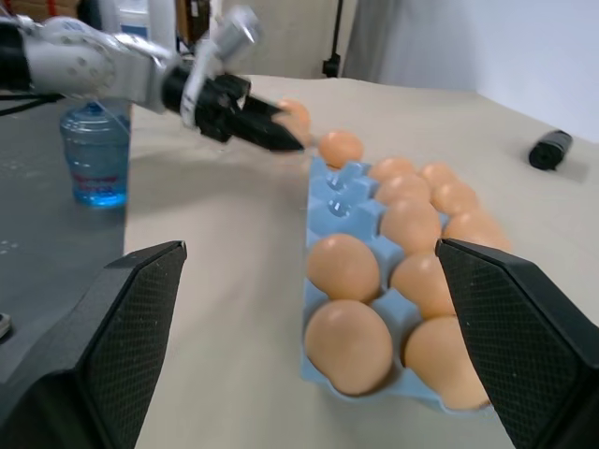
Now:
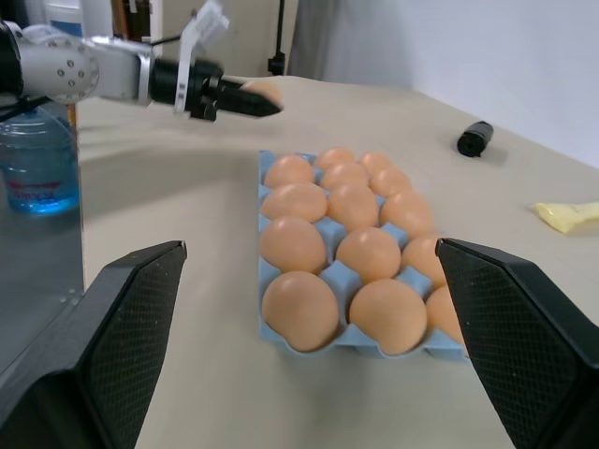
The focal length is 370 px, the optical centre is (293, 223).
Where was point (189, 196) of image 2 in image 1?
[235, 203]
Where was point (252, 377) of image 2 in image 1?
[289, 417]
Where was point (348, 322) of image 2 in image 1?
[404, 365]
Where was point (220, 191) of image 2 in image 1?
[267, 198]
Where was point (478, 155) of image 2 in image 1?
[553, 169]
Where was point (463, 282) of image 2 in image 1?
on the gripper
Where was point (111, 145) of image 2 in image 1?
[162, 146]
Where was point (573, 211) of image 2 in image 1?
out of view
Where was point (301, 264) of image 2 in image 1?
[352, 290]
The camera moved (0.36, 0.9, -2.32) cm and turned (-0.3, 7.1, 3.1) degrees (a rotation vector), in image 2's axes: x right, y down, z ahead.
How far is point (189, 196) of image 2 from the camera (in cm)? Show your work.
Same point in image 1: (235, 203)
Lens distortion: small
With the camera's turn undone = (235, 203) rotated by (0.3, -7.1, -3.1) degrees = (186, 205)
Disparity in y = 205 - 196 = 9 px, too small to triangulate
Depth by eye ≈ 33.6 cm
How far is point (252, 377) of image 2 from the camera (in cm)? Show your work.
Same point in image 1: (289, 417)
Lens distortion: small
With the camera's turn undone = (289, 417) rotated by (0.3, -7.1, -3.1) degrees = (253, 417)
Disparity in y = 417 - 377 = 40 px
Pixels from centre = 417 - 223 = 194 px
Depth = (focal length × move down - pixels from centre × move ahead) / disparity = (370 × 0.9 - 194 × (-2.32)) / 40 = (333 - (-450.08)) / 40 = 783.08 / 40 = 19.6 cm
